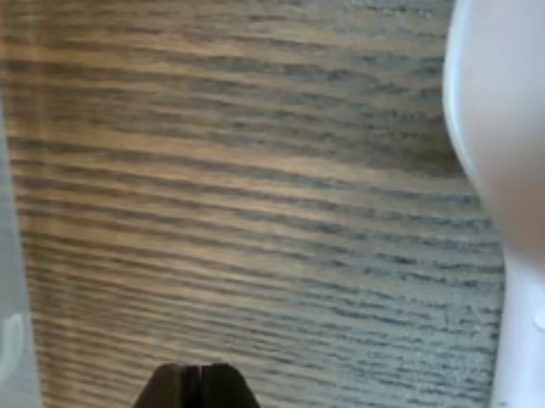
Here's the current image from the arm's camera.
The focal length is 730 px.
Query: How far is the spot at pixel column 499, row 207 from me, looking through this camera?
Result: Looks like 11.1 cm.
Query: How far is the spot at pixel column 194, row 245 from me, looking through this camera?
Result: Looks like 14.1 cm.
Query: How far is the spot at pixel column 315, row 236 from me, looking through this camera?
Result: Looks like 13.2 cm.
Query: How far is the spot at pixel column 429, row 395 from me, looking through this camera?
Result: Looks like 13.7 cm.
Query: How far is the spot at pixel column 481, row 290 from me, looking through this camera?
Result: Looks like 12.6 cm.
